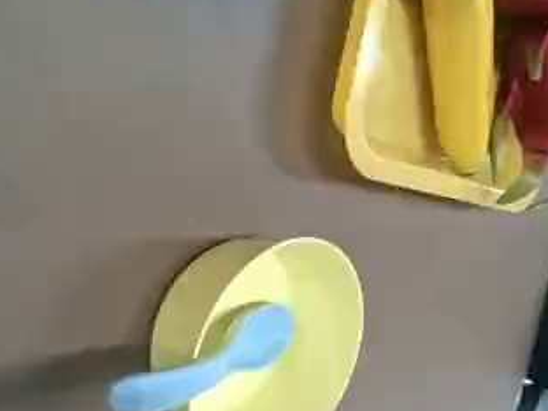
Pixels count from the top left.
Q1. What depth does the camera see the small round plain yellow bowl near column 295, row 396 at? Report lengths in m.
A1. 0.36 metres

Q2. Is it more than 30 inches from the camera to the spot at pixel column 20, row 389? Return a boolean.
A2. False

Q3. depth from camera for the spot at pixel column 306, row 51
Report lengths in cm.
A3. 36 centimetres

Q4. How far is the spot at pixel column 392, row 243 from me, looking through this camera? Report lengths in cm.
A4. 45 centimetres

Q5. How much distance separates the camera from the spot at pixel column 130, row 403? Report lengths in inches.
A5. 10 inches

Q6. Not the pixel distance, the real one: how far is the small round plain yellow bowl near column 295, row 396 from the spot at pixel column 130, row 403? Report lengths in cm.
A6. 14 centimetres

